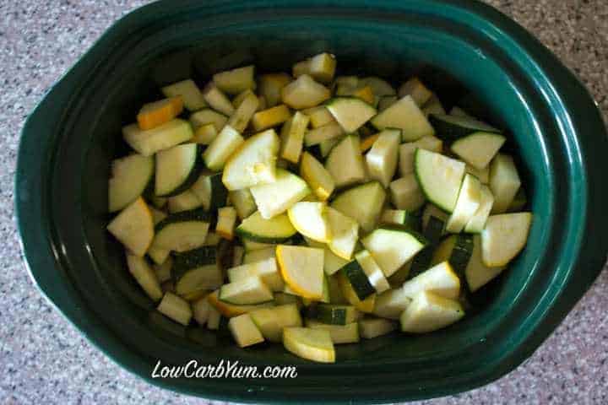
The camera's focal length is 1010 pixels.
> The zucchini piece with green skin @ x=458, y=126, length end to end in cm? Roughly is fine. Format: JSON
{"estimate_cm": 4}
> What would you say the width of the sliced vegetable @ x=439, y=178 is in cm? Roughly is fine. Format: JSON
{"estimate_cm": 3}
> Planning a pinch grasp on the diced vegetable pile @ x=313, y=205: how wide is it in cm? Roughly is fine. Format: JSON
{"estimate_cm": 24}
